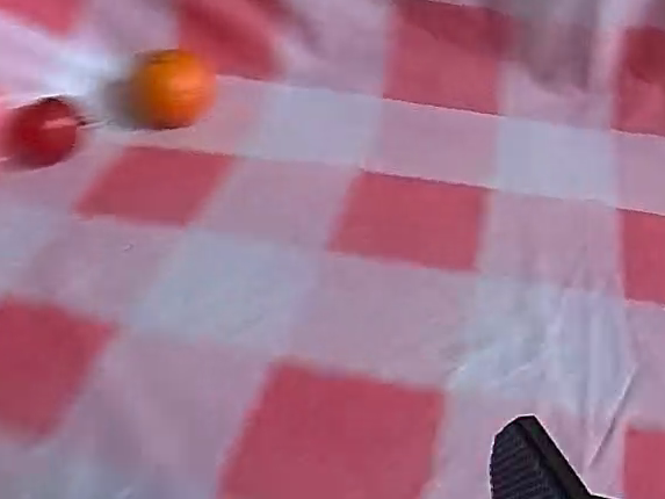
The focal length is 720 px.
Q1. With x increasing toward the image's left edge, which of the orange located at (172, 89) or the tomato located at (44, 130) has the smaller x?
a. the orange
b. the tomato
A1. a.

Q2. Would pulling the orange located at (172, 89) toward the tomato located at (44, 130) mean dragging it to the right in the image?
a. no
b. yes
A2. a.

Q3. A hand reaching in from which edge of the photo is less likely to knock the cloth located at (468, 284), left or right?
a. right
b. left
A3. b.

